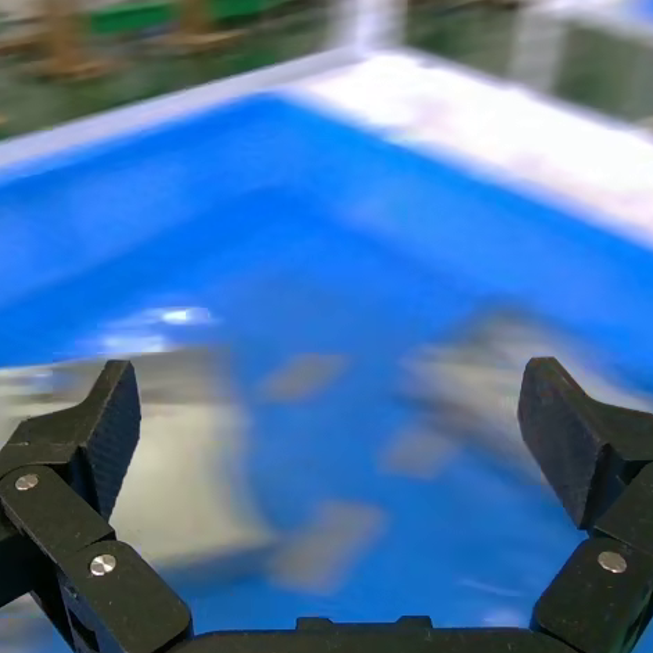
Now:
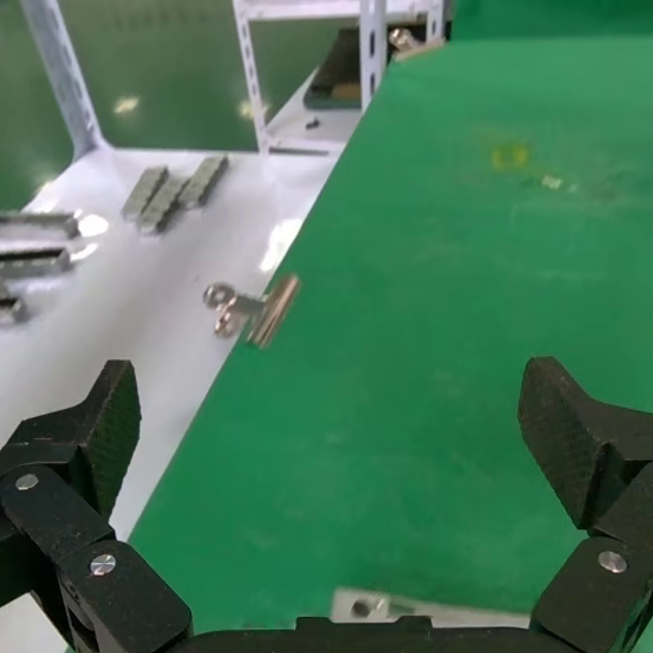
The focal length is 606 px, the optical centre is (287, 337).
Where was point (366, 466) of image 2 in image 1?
out of view
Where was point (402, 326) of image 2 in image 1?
out of view
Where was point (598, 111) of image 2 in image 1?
out of view
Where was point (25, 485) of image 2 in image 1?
on the gripper
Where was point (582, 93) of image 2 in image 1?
out of view
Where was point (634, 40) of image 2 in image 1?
out of view
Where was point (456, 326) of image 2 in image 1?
out of view
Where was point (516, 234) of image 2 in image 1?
out of view
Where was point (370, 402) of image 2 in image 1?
out of view
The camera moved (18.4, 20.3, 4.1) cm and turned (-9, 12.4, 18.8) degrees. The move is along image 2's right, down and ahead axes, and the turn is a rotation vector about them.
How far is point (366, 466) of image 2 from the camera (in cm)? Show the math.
In image 1: out of view, so can't triangulate
Depth ≈ 35.1 cm
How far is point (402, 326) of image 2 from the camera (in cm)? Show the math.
In image 1: out of view, so can't triangulate
Depth ≈ 42.2 cm
